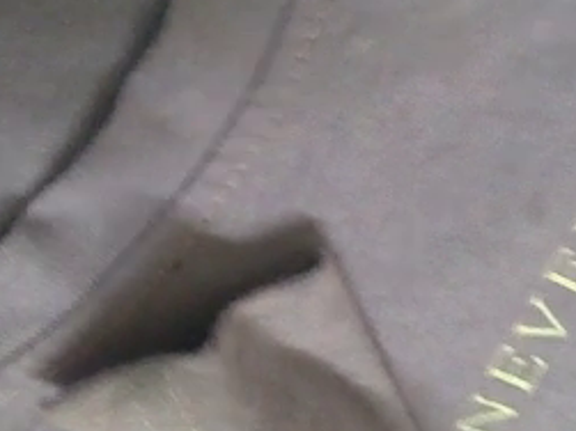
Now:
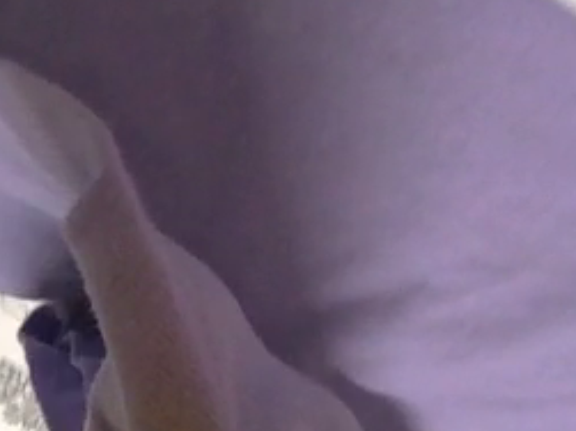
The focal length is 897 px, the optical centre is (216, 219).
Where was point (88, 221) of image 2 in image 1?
moved
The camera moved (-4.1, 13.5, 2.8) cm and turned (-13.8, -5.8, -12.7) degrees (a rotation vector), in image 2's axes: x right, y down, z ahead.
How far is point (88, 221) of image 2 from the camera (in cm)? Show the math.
In image 1: it moved, so can't triangulate
Depth by eye ≈ 13.0 cm
